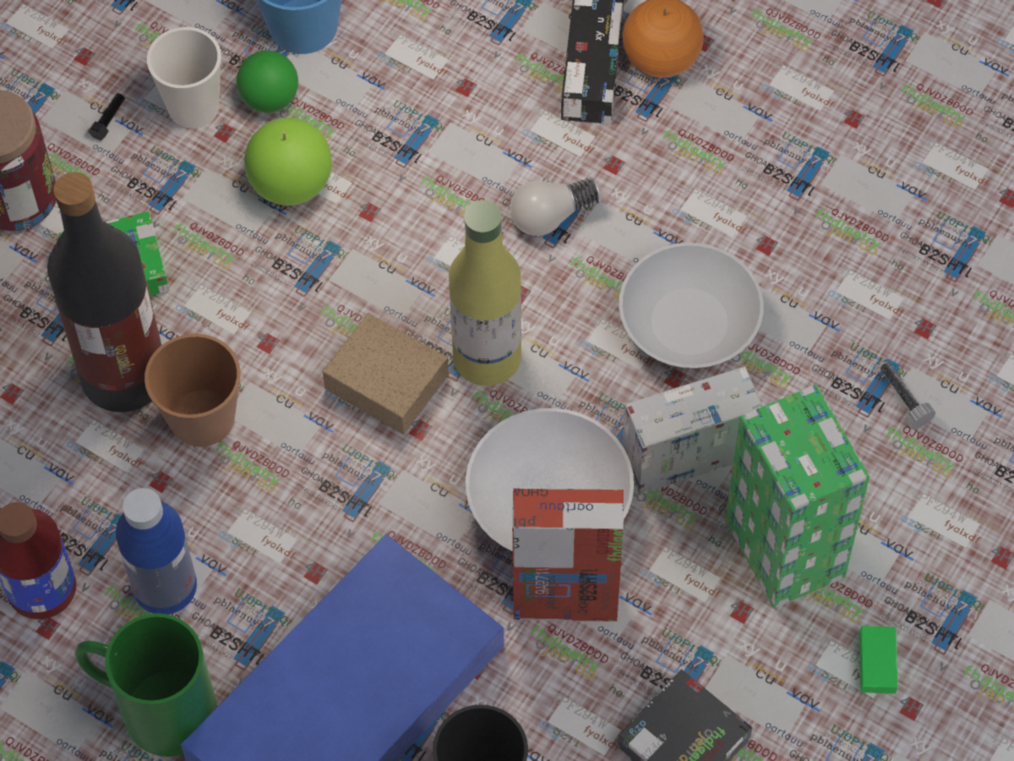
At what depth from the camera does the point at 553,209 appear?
7.962ft

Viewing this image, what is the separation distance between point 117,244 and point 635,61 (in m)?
0.559

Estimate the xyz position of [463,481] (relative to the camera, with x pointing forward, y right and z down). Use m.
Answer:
(2.345, -0.037, 0.086)

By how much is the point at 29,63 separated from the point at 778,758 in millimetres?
955

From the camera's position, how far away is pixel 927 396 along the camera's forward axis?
2380 mm

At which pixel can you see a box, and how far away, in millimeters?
(795,495), 2123 millimeters

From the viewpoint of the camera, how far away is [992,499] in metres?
2.333

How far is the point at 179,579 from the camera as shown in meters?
2.245

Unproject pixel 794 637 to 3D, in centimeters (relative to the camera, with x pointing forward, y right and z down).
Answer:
(227.3, 23.8, 21.3)

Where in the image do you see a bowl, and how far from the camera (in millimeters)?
(691,305), 2421 millimeters

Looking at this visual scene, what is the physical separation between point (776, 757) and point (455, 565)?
31.3 centimetres

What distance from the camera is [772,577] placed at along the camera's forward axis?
7.382ft

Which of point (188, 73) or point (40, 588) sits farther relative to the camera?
point (188, 73)

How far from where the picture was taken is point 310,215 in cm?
247.3

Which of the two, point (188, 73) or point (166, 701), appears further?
point (188, 73)

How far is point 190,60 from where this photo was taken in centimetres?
250.8

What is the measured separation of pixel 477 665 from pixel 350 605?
0.115 meters

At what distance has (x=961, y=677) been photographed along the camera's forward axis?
2255 millimetres

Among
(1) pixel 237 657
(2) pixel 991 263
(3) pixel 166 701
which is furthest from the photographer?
(2) pixel 991 263
